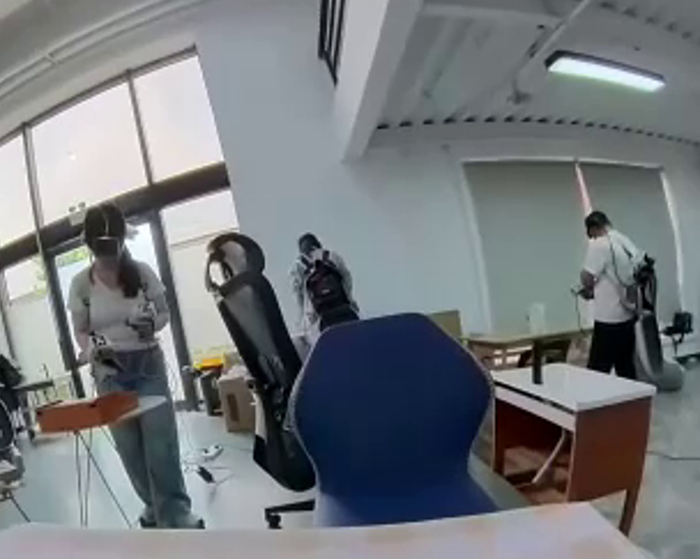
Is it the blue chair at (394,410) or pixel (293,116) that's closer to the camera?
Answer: blue chair at (394,410)
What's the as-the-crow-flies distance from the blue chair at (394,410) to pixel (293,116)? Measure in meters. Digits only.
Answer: 3.62
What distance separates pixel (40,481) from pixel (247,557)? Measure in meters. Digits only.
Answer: 2.86
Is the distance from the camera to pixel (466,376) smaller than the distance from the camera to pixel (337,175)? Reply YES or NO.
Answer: YES
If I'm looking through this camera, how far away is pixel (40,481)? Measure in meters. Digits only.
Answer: 1.58
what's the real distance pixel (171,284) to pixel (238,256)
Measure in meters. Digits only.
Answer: 3.03
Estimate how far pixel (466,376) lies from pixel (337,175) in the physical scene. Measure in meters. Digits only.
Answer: 3.18
